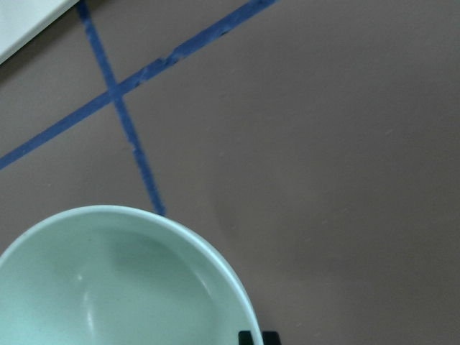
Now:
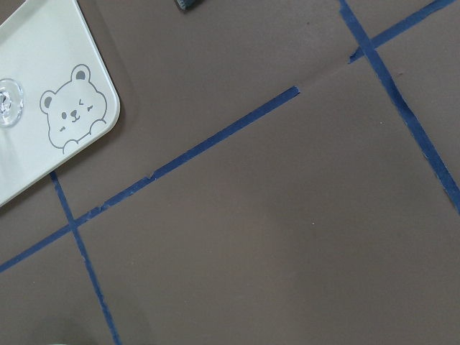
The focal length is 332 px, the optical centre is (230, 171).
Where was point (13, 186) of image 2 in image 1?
[18, 34]
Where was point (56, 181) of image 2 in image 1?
[88, 19]
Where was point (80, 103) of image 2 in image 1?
out of view
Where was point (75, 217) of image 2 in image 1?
[119, 79]
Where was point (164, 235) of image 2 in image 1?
[288, 103]
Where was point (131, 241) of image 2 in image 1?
[219, 116]
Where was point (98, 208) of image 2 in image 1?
[162, 60]
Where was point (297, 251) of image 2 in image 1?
out of view
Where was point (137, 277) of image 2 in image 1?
[228, 178]
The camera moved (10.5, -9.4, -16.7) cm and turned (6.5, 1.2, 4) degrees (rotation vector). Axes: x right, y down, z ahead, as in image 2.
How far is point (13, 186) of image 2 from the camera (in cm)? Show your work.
In image 1: (18, 34)
Lens distortion: small
With the camera's turn undone = (18, 34) rotated by (-6.5, -1.2, -4) degrees = (9, 89)
Shift in y = 89 - 186 = -97 px
Pixels from centre = 89 - 171 = -82 px
Depth = (focal length × move down - pixels from centre × move ahead) / shift = (332 × (-9.4) - (-82) × (-16.7)) / (-97) = (-3120.8 - 1369.4) / (-97) = -4490.2 / (-97) = 46.3 cm
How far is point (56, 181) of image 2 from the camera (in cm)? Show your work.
In image 1: (88, 19)
Lens distortion: small
With the camera's turn undone = (88, 19) rotated by (-6.5, -1.2, -4) degrees = (77, 71)
Shift in y = 71 - 181 = -110 px
Pixels from centre = 71 - 171 = -100 px
Depth = (focal length × move down - pixels from centre × move ahead) / shift = (332 × (-9.4) - (-100) × (-16.7)) / (-110) = (-3120.8 - 1670) / (-110) = -4790.8 / (-110) = 43.6 cm
